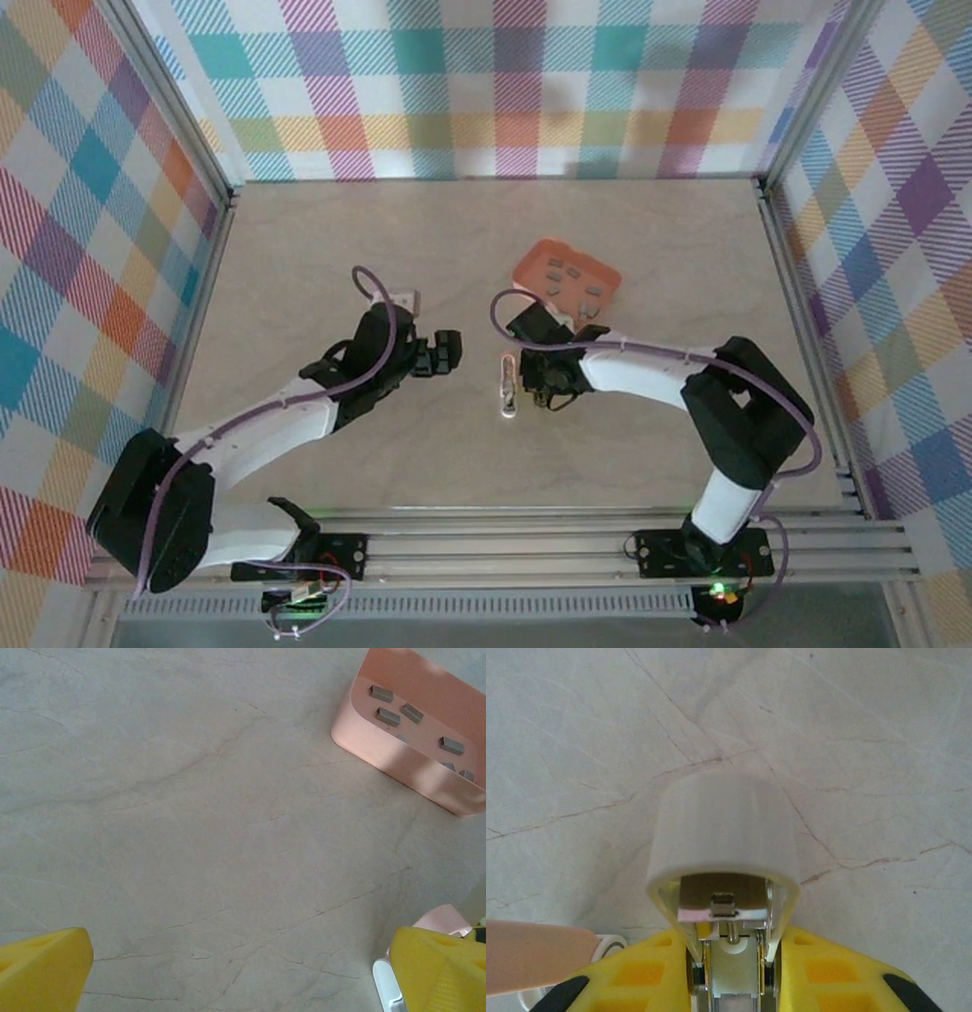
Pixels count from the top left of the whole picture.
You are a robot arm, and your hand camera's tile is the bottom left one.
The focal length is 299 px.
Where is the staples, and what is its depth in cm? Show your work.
Location: (388, 717)
Edges: (376, 712), (399, 722)
Apparent size = √((399 - 376)² + (722 - 712)²) = 25 px
True size ≈ 2.8 cm
Distance from the camera = focal length · true size / apparent size = 299 · 2.8 / 25 = 33.5 cm
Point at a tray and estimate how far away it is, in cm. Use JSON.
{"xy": [395, 762], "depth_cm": 27.1}
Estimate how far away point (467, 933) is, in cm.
16.4
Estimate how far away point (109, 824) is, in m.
0.20
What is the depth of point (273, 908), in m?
0.21
